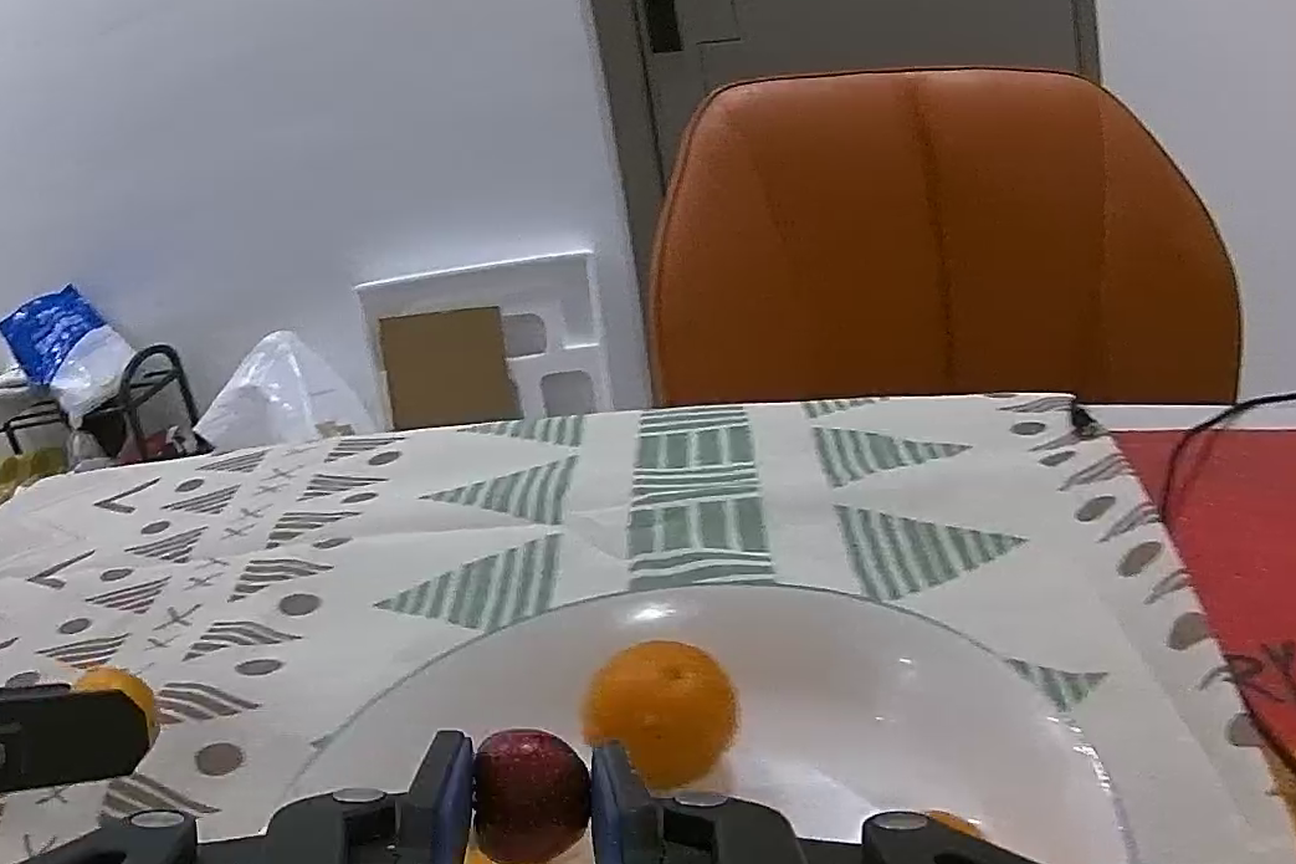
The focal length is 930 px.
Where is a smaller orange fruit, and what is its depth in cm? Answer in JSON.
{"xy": [660, 698], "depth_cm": 24.2}
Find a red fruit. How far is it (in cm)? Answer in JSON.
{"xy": [528, 781], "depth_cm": 12.4}
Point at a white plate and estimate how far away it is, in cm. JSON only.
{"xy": [867, 709], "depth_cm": 24.3}
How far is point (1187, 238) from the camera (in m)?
0.550
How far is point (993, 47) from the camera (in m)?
1.287
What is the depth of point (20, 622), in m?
0.415
